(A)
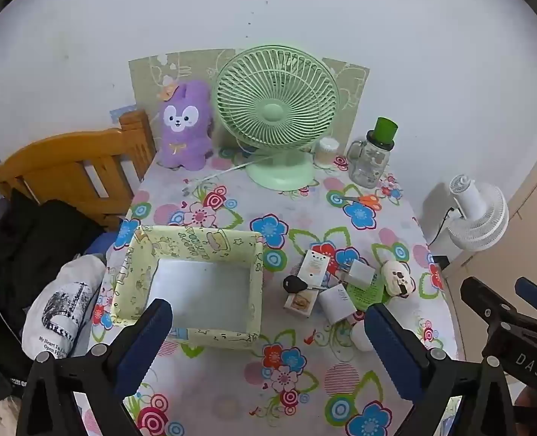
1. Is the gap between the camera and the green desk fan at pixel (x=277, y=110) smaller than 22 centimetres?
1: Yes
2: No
2
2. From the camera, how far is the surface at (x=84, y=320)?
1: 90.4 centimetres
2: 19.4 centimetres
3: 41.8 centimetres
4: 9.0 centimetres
3
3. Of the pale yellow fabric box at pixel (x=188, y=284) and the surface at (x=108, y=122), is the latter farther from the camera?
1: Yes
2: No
1
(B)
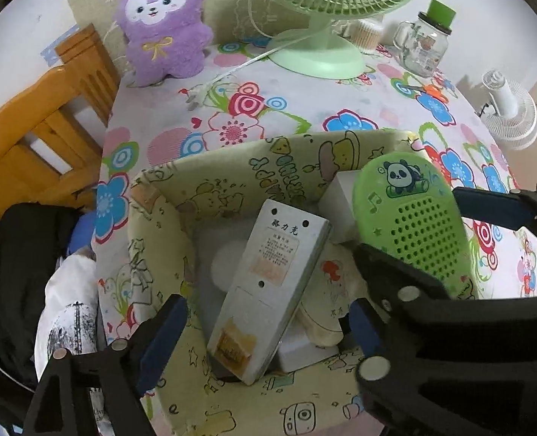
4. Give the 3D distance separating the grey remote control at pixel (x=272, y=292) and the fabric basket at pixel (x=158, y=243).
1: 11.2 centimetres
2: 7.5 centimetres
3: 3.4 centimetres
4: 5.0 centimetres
2
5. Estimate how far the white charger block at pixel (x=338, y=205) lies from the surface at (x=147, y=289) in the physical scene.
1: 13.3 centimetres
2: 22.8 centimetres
1
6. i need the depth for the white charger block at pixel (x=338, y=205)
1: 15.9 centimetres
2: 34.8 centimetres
1
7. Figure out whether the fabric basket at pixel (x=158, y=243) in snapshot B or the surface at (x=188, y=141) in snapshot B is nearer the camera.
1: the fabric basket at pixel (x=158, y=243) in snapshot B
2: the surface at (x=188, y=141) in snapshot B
1
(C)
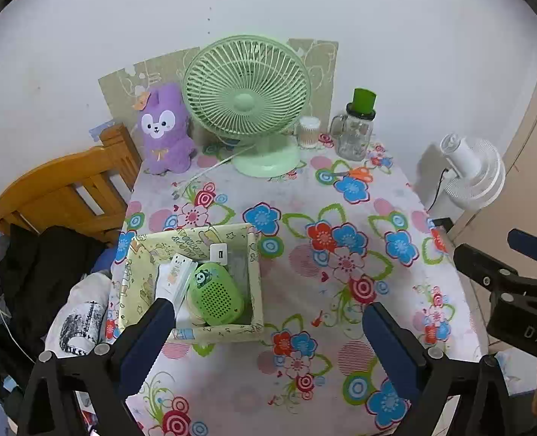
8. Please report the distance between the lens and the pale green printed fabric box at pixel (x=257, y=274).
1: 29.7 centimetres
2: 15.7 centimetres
1
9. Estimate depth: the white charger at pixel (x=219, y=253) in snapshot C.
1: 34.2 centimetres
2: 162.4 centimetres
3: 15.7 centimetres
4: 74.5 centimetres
1
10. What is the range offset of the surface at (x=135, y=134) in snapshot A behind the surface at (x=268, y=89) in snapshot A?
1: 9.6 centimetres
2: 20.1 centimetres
2
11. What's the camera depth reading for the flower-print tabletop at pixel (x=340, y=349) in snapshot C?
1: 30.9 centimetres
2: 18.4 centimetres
1
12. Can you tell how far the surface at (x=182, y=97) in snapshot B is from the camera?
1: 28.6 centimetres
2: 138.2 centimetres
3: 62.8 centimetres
1
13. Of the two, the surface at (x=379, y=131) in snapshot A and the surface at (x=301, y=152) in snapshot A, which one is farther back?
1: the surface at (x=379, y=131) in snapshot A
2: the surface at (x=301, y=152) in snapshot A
2
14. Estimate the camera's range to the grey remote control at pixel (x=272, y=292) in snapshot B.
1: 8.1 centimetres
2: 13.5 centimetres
2
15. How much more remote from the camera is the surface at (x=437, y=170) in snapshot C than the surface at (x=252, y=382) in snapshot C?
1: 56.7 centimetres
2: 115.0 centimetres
1
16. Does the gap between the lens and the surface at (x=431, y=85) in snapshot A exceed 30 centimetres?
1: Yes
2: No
1
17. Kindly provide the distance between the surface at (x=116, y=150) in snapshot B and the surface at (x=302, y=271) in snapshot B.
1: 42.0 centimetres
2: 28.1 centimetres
2
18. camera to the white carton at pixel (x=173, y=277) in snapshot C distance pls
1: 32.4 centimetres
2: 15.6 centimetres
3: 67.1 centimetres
1
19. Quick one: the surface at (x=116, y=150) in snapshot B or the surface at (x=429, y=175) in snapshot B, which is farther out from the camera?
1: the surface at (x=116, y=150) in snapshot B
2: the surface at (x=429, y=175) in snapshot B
1
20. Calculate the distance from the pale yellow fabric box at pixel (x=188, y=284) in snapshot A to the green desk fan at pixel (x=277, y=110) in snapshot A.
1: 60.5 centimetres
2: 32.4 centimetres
2
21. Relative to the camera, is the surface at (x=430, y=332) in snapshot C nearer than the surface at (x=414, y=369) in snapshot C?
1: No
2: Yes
1
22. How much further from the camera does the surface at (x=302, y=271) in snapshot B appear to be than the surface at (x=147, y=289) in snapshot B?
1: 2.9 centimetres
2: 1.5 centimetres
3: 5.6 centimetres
1
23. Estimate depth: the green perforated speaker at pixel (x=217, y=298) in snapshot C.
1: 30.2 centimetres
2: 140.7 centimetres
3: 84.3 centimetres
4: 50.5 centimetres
1
